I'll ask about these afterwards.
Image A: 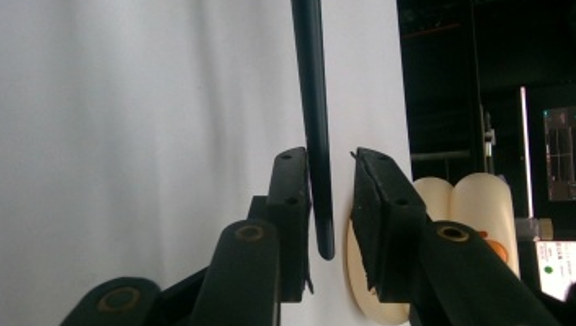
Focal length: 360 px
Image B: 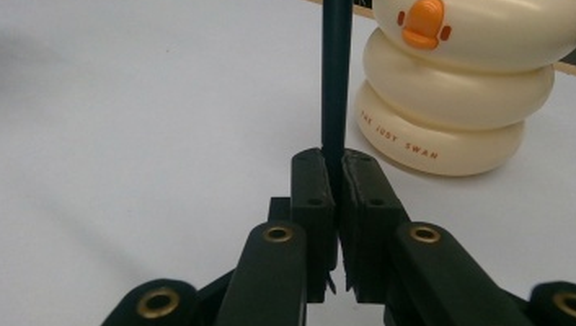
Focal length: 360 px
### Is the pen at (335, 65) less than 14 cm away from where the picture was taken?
yes

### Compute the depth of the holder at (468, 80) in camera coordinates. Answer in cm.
16.1

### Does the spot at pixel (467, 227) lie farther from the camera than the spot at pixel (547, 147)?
no

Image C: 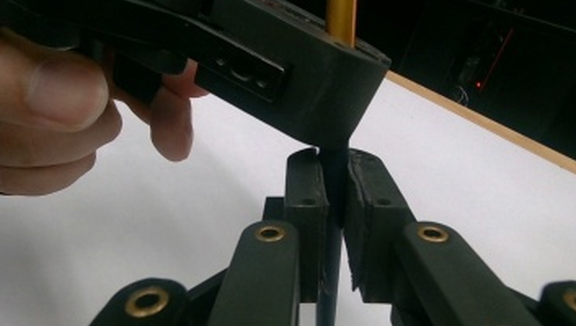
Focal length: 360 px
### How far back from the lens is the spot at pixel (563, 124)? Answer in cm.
140.0

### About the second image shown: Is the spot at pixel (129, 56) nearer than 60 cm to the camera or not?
yes

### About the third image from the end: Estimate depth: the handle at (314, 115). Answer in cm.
8.3

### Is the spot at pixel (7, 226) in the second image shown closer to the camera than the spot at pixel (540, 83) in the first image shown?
yes

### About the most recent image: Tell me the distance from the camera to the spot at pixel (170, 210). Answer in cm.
22.5

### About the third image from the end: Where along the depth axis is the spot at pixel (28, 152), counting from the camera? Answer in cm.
8.4

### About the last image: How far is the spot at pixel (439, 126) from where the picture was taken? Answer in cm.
39.9

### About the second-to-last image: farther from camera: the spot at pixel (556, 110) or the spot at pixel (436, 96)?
spot at pixel (556, 110)

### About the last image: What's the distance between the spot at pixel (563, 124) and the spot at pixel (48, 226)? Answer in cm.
175.3

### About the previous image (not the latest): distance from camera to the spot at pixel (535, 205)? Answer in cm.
18.8

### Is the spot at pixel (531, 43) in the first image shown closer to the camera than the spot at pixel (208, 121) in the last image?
no

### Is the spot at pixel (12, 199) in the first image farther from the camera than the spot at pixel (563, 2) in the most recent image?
no

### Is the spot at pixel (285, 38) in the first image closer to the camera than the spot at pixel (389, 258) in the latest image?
no

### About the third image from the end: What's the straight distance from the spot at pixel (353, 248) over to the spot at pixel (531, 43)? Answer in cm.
184.3

